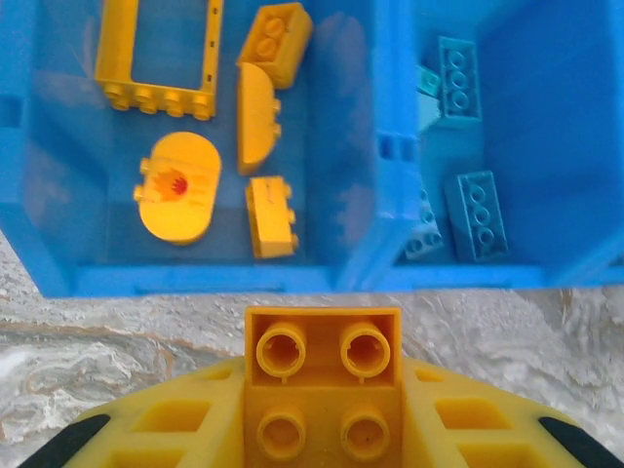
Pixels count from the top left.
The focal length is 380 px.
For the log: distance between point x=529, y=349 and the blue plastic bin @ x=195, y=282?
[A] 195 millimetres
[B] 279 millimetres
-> [B]
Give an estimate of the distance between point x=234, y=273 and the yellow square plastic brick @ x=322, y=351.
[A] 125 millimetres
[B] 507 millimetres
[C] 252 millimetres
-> [A]
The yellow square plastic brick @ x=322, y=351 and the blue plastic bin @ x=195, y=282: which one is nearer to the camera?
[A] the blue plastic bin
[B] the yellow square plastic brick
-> [B]
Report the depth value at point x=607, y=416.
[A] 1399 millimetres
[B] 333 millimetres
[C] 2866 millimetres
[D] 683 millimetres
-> [B]
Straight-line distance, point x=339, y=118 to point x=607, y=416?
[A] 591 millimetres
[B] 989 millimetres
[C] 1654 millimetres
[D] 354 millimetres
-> [D]
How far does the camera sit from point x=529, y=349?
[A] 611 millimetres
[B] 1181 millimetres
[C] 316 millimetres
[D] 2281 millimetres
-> [C]
